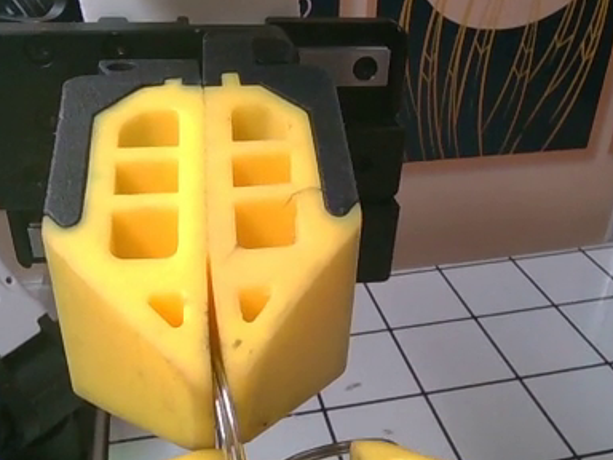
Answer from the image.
Q1. What's the distance from my viewpoint to the spot at (x=307, y=289)? (in cm) Format: JSON
A1. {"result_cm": 9.4}

Q2. Which is further into the scene, the spot at (x=134, y=74) or the spot at (x=88, y=371)? Format: JSON
A2. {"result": "spot at (x=134, y=74)"}

Q3. Now find how far the spot at (x=420, y=388) is from the spot at (x=307, y=289). (in cm) Format: JSON
A3. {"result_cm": 55.5}

Q4. From this vantage point, how far off is the spot at (x=420, y=388)? (in cm) Format: JSON
A4. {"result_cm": 61.7}

Q5. From the viewpoint of this shot, is the spot at (x=506, y=456) under 100 cm away? Format: JSON
A5. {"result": true}

Q6. The spot at (x=374, y=309) and the spot at (x=88, y=305): which one is nearer to the camera? Format: JSON
A6. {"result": "spot at (x=88, y=305)"}

